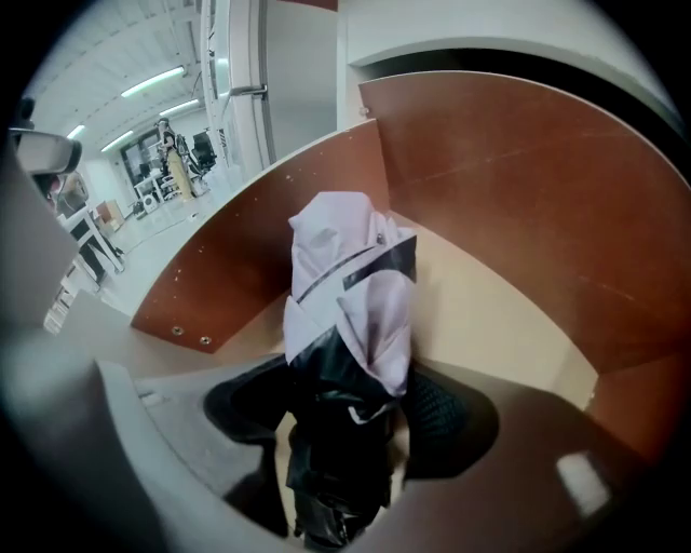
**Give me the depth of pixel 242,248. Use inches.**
about 4.5 inches

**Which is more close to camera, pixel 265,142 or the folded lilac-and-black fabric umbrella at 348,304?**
the folded lilac-and-black fabric umbrella at 348,304

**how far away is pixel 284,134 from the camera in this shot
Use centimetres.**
about 23.1 centimetres

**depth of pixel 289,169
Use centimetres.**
about 10.5 centimetres

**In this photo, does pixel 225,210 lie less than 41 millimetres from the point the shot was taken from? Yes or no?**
no

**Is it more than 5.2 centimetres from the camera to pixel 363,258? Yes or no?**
yes

